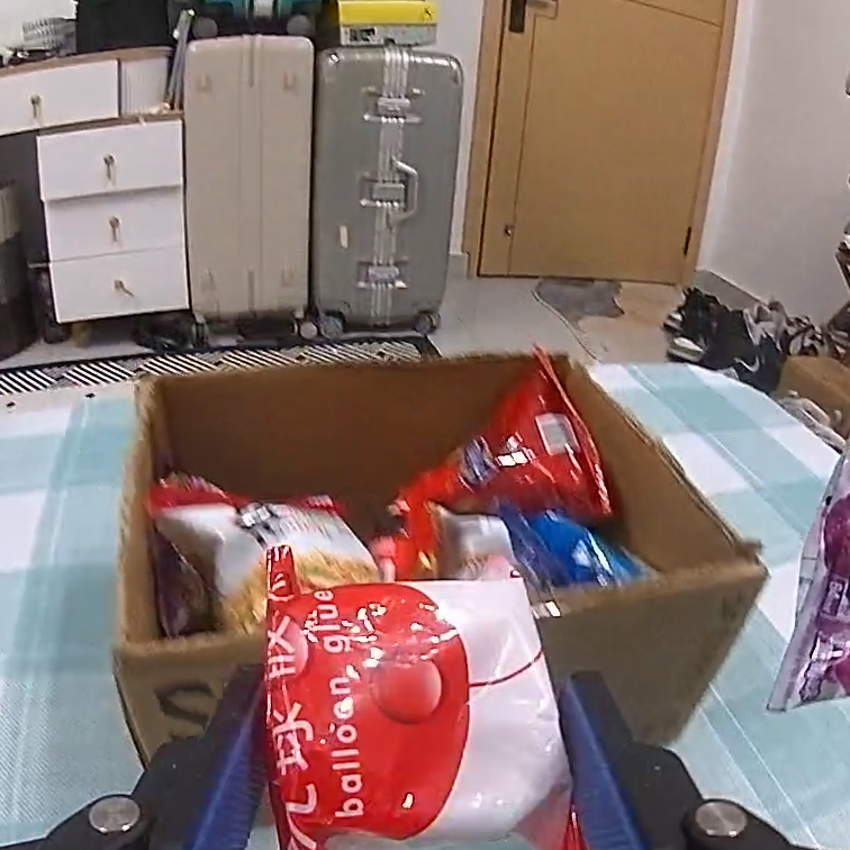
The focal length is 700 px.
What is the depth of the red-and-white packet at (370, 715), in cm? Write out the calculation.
Actual span ≈ 4.6 cm
Edge pixels: (264, 732), (551, 688)
Apparent span = √((551 − 264)² + (732 − 688)²) = 290 px
Depth = focal length × actual span ÷ apparent span = 700 × 4.6 ÷ 290 = 11.1 cm
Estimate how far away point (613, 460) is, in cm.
29.2
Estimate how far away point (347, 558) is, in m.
0.237
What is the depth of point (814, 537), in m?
0.156
